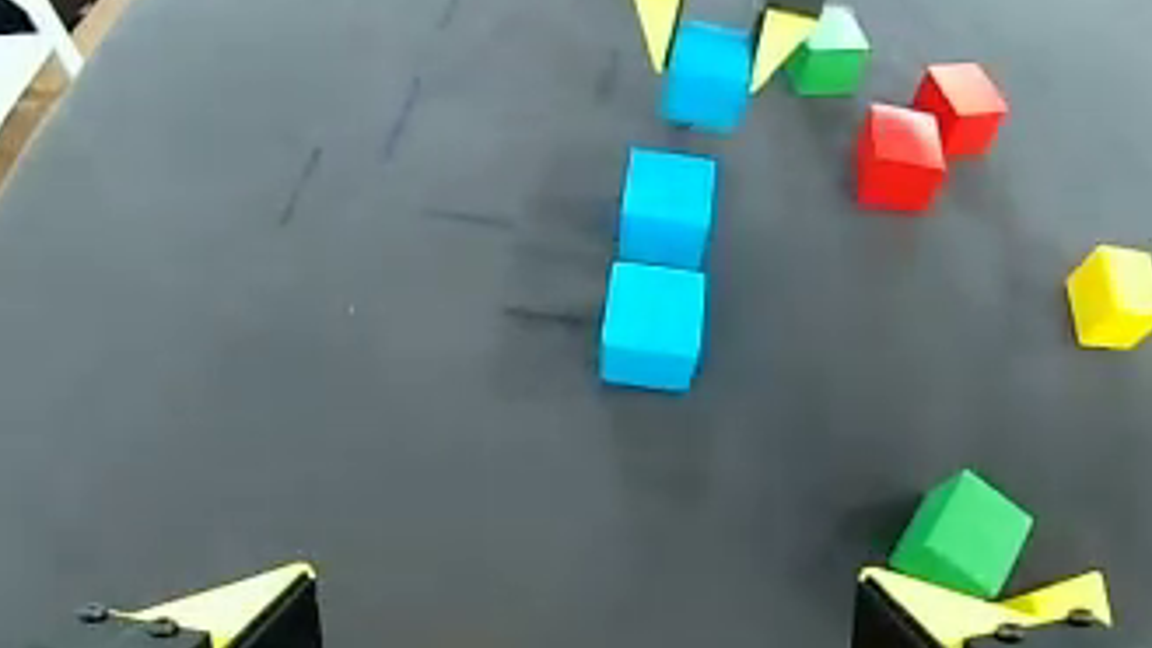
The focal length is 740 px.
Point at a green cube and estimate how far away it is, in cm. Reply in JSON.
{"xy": [964, 530], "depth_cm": 19.3}
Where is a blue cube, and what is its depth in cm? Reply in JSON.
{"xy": [656, 309], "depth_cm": 22.8}
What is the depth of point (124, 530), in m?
0.219
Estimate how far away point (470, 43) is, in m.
0.329
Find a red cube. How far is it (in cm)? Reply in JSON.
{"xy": [905, 162], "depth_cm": 25.8}
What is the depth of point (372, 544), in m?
0.222
